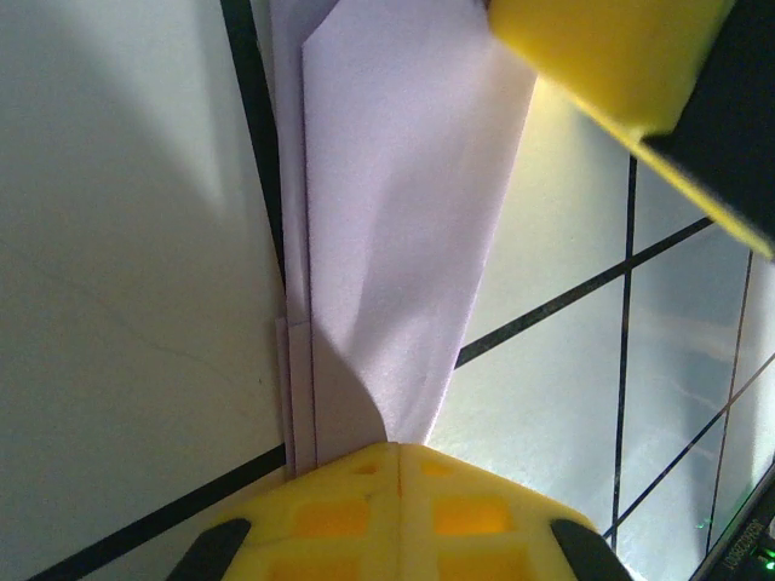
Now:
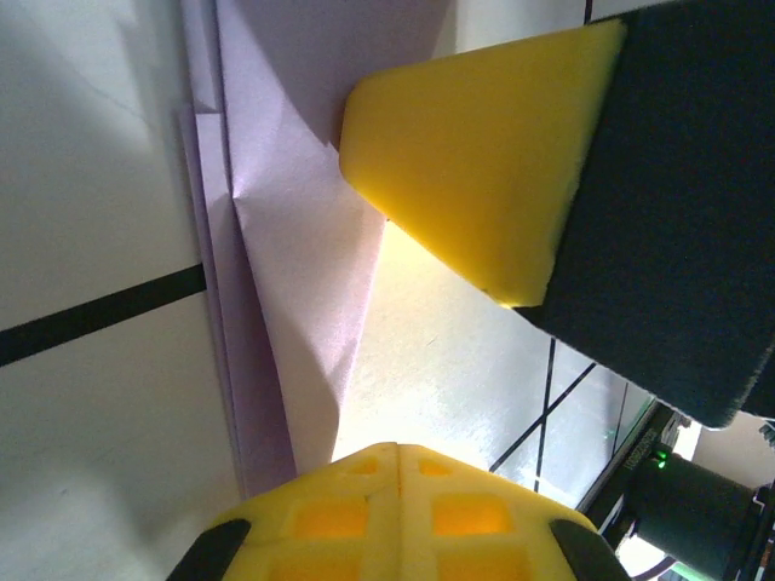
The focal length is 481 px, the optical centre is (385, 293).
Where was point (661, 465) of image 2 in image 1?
[770, 566]
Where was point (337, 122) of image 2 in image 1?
moved
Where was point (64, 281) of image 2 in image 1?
[136, 498]
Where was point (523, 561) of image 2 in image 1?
on the gripper
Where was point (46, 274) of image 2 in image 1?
[122, 495]
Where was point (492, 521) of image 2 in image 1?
on the gripper
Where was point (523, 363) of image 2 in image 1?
[584, 480]
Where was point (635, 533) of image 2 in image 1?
out of view
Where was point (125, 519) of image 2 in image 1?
out of view
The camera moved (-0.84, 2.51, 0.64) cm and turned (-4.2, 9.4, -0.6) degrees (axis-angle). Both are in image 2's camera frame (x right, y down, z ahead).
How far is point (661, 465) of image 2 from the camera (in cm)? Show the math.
Match in image 1: (770, 566)
Lens distortion: small
Without the rotation = (770, 566) rotated by (4.2, -9.4, 0.6) degrees = (642, 499)
Disparity in y = 499 - 465 = 34 px
Pixels from centre = 499 - 293 = 206 px
Depth = (focal length * move down - pixels from centre * move ahead) / disparity = (481 * 2.51 - 206 * 0.64) / 34 = (1207.31 - 131.84) / 34 = 1075.47 / 34 = 31.6 cm
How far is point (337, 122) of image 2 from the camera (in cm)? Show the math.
Match in image 1: it moved, so can't triangulate
Estimated depth: about 7.7 cm
